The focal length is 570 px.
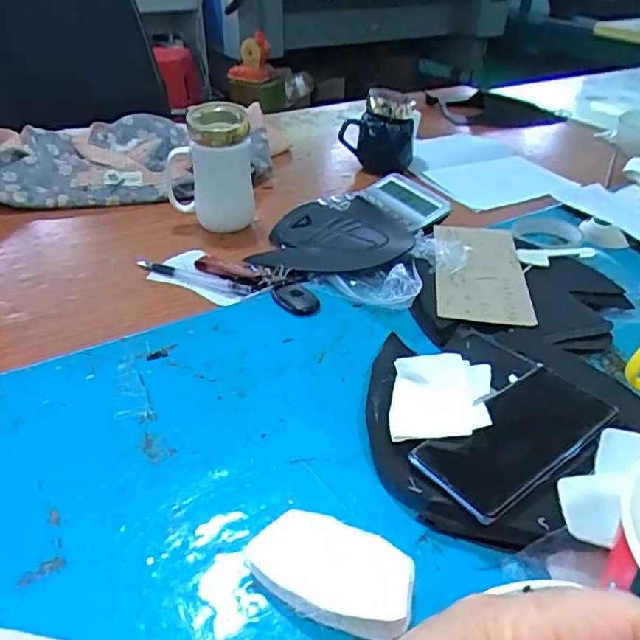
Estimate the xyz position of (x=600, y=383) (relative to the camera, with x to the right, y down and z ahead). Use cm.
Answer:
(23.1, 5.2, 46.9)

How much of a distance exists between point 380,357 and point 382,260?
0.156 meters

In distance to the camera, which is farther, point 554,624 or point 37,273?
point 37,273

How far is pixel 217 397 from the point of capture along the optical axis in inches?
19.02

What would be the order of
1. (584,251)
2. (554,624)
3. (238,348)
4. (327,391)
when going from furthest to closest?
(584,251), (238,348), (327,391), (554,624)

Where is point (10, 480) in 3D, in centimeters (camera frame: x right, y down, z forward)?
(-22.3, 11.6, 41.1)

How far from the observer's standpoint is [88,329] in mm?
566

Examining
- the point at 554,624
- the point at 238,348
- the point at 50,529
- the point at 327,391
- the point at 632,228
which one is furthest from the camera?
the point at 632,228

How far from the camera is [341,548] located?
0.363m

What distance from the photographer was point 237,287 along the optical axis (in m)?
0.613

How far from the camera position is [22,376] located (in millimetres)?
493

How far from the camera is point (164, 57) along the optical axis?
1.952 meters

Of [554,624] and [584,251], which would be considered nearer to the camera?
[554,624]

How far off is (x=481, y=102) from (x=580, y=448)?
2.824 ft

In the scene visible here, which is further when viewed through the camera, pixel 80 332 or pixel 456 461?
pixel 80 332

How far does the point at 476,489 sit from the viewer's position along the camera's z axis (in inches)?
15.11

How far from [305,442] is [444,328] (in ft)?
0.575

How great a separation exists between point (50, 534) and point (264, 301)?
29.4 cm

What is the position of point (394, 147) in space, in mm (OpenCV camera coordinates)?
(115, -266, 876)

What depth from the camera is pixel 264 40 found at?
2165 millimetres

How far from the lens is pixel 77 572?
1.175ft

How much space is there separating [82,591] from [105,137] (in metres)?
0.757

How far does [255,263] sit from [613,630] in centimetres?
54.1
